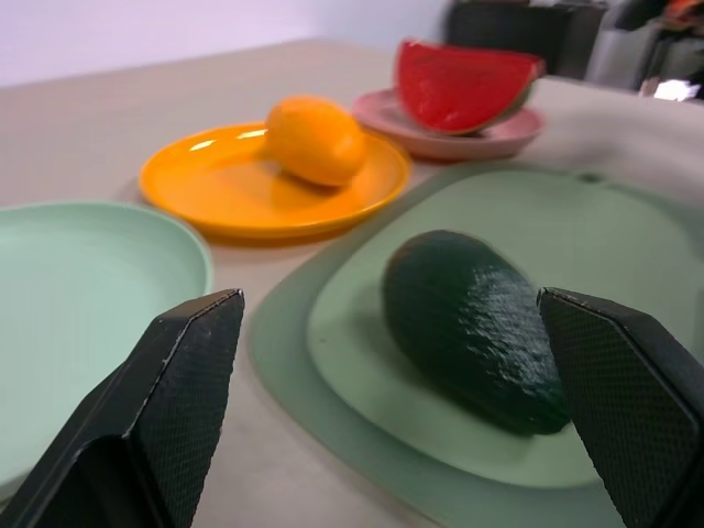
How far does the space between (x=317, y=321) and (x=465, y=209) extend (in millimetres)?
142

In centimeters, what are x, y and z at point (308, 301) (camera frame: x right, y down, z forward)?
(-2.0, 1.7, 20.0)

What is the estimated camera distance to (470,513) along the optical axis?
4.85 inches

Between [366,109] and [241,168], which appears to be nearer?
[241,168]

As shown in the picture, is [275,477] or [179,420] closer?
[179,420]

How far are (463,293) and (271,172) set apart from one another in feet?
0.750

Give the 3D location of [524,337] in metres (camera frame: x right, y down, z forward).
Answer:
(0.053, 0.022, 0.133)

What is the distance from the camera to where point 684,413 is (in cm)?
5.8

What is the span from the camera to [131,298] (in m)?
0.203

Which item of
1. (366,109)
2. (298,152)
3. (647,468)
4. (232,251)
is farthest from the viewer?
(366,109)

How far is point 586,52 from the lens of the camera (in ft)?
3.097

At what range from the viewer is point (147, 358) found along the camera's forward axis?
66 mm

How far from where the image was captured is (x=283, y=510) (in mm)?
126

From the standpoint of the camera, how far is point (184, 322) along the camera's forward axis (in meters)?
0.074

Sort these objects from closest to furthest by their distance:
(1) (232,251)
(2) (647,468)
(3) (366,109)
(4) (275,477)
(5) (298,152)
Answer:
(2) (647,468) < (4) (275,477) < (1) (232,251) < (5) (298,152) < (3) (366,109)

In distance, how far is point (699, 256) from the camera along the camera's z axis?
0.800 feet

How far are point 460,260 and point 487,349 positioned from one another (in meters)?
0.032

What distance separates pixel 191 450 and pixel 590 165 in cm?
37.9

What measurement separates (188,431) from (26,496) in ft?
0.072

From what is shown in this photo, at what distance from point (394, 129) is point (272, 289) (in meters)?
0.237

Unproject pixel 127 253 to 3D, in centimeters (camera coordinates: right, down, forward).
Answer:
(-12.0, -0.7, 22.8)

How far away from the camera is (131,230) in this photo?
237mm

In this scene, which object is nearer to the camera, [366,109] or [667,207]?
[667,207]
